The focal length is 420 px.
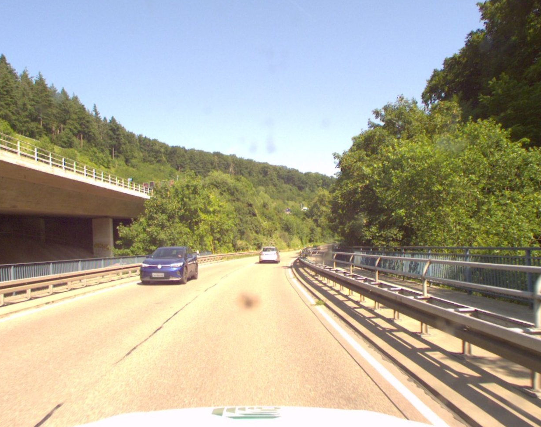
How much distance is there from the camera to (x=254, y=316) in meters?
8.84

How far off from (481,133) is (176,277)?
499 inches

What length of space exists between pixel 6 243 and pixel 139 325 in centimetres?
4709

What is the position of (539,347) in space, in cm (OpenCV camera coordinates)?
(217, 109, 356)

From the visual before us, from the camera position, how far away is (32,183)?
37.2m

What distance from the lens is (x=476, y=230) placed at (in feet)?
44.9

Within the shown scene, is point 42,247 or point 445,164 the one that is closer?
point 445,164

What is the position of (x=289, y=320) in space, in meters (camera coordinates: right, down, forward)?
(0.34, 2.15, 8.52)

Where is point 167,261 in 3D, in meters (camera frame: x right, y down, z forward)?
(-4.51, 2.05, 17.87)

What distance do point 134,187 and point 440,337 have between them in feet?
178

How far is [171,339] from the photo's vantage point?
677 centimetres

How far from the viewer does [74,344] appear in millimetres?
6366

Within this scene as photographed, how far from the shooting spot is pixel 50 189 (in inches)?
1604

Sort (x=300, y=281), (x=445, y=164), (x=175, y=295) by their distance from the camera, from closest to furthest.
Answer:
(x=175, y=295) < (x=445, y=164) < (x=300, y=281)

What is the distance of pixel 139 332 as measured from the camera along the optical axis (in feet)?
24.0

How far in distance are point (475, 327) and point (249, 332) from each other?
3.82 metres

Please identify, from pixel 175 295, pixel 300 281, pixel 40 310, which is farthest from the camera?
pixel 300 281

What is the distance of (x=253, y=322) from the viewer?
8.40 m

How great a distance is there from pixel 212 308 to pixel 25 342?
4621mm

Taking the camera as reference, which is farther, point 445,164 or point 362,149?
point 362,149

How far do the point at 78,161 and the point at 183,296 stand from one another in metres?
30.9

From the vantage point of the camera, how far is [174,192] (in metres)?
43.8

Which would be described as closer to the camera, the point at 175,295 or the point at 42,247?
the point at 175,295
